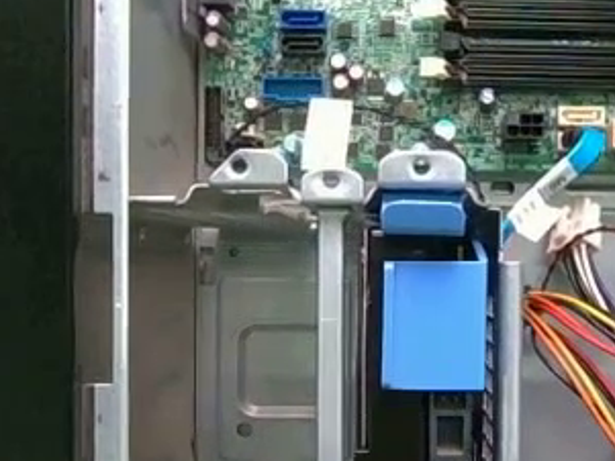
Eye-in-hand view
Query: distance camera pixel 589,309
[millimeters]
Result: 242 mm
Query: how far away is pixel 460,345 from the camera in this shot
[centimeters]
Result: 15.9 cm
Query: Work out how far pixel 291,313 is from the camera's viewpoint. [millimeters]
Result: 318 mm
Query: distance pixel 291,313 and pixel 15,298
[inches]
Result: 6.8 in
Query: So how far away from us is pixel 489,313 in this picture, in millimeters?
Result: 166 mm
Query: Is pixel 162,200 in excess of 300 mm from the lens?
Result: nope
